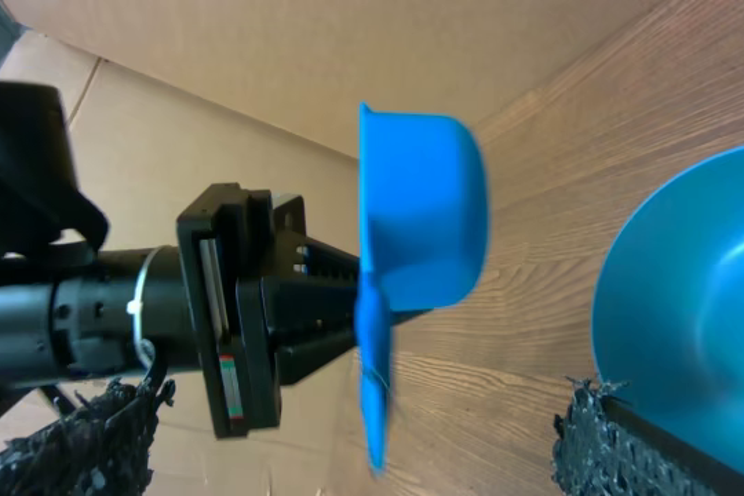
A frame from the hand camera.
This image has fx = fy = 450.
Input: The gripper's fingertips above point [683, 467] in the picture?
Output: Yes.
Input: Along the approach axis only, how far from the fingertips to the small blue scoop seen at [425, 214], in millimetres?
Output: 74 millimetres.
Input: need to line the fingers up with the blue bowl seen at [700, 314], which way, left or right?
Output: Right.
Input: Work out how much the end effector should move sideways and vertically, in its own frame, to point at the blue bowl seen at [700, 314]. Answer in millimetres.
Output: Right: 212 millimetres and down: 85 millimetres.
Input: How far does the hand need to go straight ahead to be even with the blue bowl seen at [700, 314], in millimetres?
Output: 166 millimetres.
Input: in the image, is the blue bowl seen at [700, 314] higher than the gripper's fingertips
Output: Yes.
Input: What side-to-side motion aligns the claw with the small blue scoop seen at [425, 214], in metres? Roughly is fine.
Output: Right: 0.02 metres.
